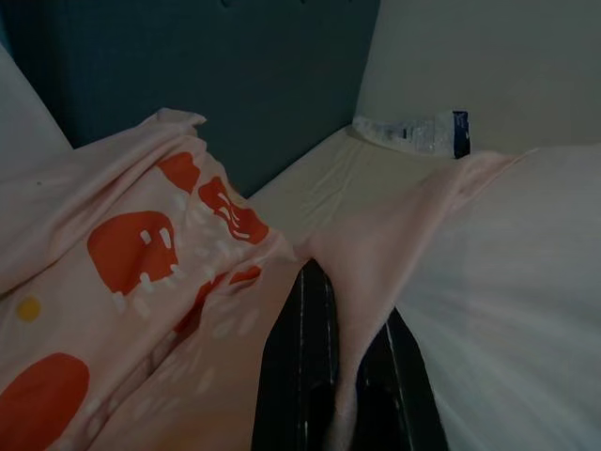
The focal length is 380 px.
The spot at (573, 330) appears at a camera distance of 11.1 centimeters.
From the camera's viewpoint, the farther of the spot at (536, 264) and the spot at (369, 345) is the spot at (536, 264).
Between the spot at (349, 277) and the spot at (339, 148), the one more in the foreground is the spot at (349, 277).
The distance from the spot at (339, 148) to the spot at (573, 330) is 90.1 centimeters.
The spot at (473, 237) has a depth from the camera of 12.2 centimeters.
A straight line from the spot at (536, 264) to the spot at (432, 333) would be 4.7 centimeters long.
